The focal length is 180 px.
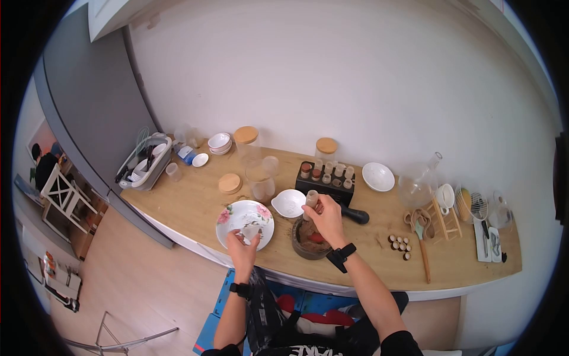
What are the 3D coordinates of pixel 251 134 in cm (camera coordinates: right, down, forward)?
(-15.4, -17.5, 70.0)

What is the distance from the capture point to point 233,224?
0.618 meters

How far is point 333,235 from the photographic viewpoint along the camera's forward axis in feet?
1.276

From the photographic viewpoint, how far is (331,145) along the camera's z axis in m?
0.689

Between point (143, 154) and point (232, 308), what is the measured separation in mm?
966

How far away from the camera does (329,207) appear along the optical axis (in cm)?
40.8

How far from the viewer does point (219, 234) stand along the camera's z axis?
1.891ft

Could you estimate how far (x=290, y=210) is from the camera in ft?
2.172

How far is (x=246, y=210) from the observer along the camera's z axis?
0.632 m

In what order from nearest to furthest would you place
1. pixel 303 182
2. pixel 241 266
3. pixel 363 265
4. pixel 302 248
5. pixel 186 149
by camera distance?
pixel 363 265, pixel 241 266, pixel 302 248, pixel 303 182, pixel 186 149

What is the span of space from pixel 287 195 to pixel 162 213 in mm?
544

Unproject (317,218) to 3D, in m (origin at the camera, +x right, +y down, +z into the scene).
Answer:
(0.064, 0.095, 0.428)

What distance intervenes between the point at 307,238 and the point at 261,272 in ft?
0.790

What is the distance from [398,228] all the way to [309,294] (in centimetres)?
70.2

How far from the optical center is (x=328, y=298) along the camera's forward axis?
0.930 metres

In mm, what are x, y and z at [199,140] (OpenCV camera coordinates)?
(-488, -205, 879)

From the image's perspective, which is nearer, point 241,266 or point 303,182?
point 241,266

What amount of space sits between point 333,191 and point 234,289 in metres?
0.443

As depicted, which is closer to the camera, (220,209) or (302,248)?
(302,248)

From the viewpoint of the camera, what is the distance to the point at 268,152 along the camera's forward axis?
836 mm

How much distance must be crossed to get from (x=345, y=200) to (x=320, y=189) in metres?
0.098

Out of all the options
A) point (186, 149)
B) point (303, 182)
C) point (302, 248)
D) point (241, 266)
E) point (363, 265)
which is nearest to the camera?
point (363, 265)

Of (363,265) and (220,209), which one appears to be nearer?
(363,265)
